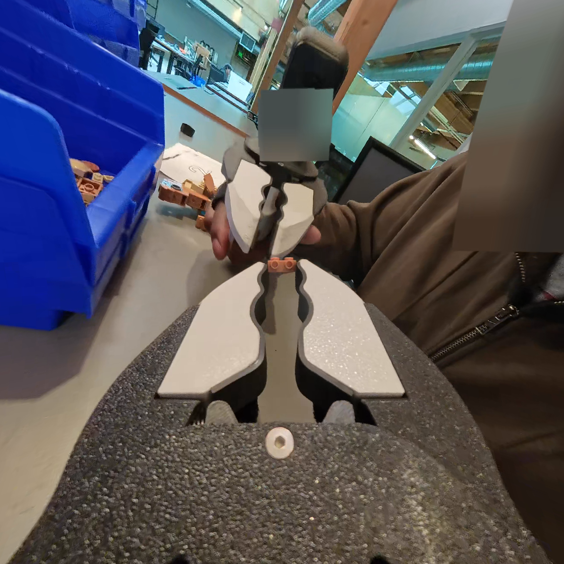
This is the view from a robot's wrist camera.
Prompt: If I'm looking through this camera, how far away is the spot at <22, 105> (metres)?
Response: Depth: 0.070 m.

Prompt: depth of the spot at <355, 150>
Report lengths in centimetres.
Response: Around 375.1 cm.

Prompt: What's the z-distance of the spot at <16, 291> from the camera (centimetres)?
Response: Close to 11.7 cm.

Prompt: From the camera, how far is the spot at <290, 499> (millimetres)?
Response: The camera is 42 mm from the spot at <290, 499>.

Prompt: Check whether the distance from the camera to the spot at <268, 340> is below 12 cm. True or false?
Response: false

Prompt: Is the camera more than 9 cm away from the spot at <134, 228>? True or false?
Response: true

